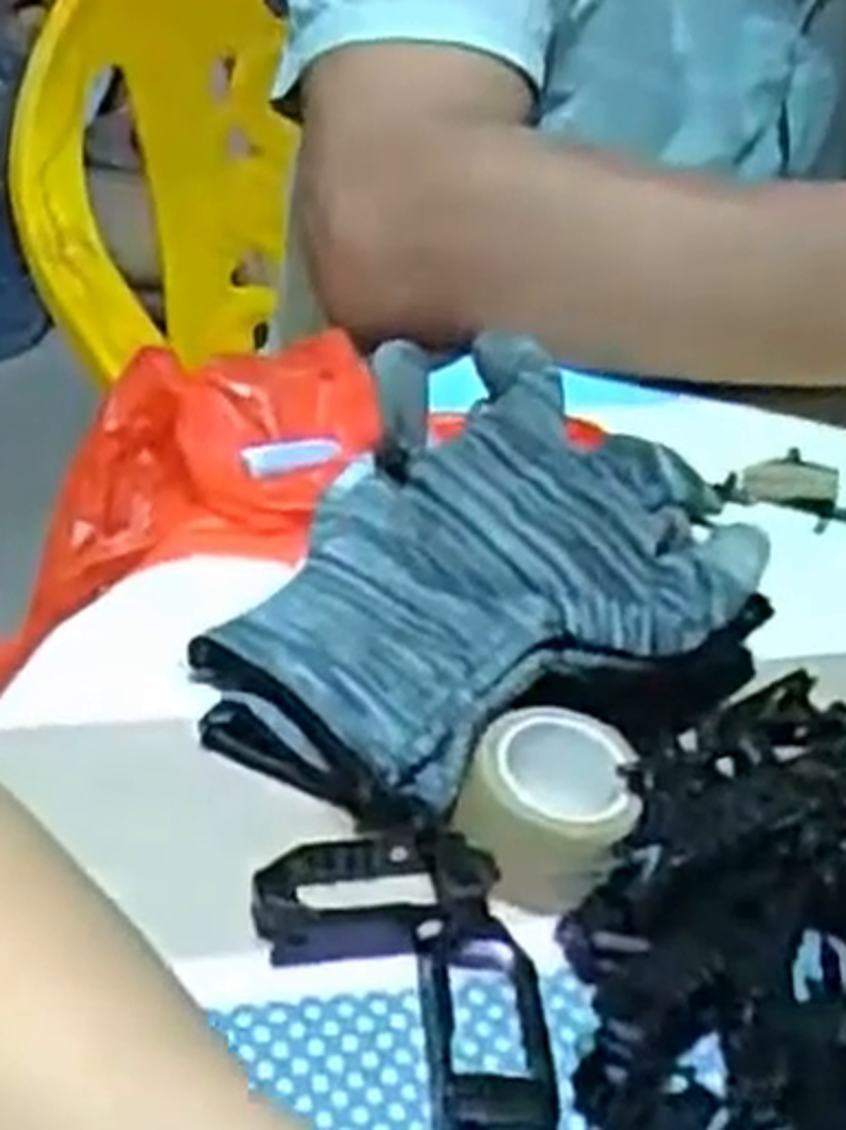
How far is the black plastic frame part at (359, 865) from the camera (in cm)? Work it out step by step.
Endpoints: (251, 910), (495, 876)
Real span ~ 5.1 cm
Span in the image = sqrt((495 - 251)**2 + (910 - 876)**2) = 246 px
Focal length ~ 1630 px
Distance from the camera = focal length * real span / span in the image = 1630 * 5.1 / 246 = 33.8 cm
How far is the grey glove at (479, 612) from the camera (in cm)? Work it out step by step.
Endpoints: (534, 346), (261, 772)
Real span ~ 12.3 cm
Span in the image = sqrt((534 - 261)**2 + (772 - 346)**2) = 506 px
Distance from the camera = focal length * real span / span in the image = 1630 * 12.3 / 506 = 39.6 cm
